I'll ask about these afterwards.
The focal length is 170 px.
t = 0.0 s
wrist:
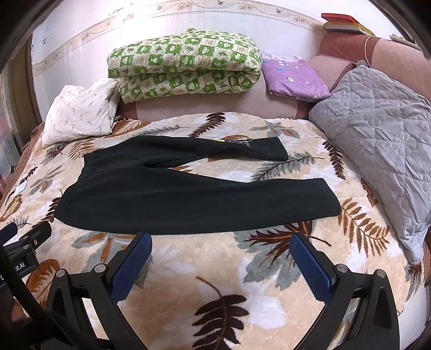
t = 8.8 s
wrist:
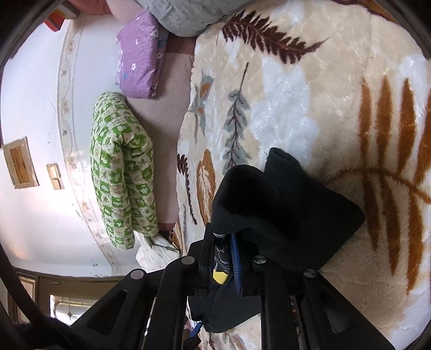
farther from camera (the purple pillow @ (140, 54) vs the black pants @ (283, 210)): The purple pillow
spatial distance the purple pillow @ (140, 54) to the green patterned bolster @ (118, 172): 31.5 centimetres
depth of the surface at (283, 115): 12.8 centimetres
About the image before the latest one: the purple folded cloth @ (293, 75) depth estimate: 49.9 centimetres
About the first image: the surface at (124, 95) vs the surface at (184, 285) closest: The surface at (184, 285)
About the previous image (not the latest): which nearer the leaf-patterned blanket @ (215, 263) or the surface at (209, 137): The leaf-patterned blanket @ (215, 263)
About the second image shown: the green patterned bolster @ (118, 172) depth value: 37.1 centimetres
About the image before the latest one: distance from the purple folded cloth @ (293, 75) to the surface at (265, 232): 61.0 centimetres
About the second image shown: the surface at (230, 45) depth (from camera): 18.1 centimetres
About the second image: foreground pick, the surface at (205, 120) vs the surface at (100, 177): The surface at (205, 120)
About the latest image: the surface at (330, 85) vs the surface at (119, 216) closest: The surface at (330, 85)
